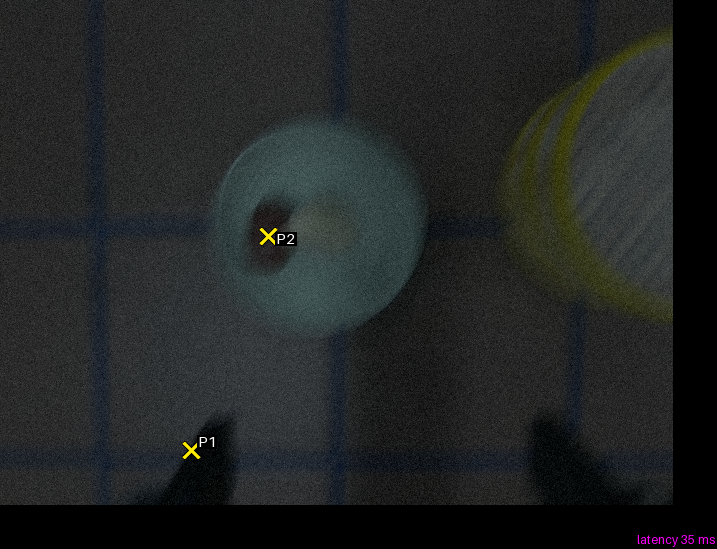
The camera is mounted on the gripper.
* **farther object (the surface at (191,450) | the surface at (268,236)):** the surface at (268,236)
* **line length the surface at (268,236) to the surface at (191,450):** 33.1 centimeters
